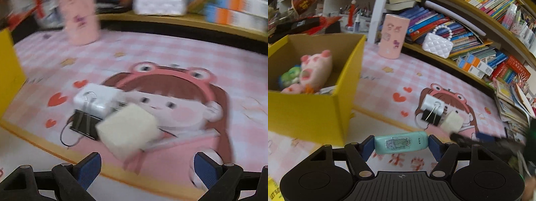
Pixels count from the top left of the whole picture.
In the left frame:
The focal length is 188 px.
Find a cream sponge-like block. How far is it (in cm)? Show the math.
Pixel: (128, 130)
Edges: (115, 111), (142, 150)
Size in the image = sqrt((142 - 115)**2 + (150 - 111)**2) = 47 px
Real size ~ 4.9 cm
Depth = focal length * real size / size in the image = 188 * 4.9 / 47 = 19.6 cm
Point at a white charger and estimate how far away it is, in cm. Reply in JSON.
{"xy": [97, 100], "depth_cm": 21.2}
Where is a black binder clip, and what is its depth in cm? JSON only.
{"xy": [84, 125], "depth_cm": 20.9}
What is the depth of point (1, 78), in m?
0.245
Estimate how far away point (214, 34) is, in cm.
40.3
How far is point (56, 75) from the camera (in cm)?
32.1
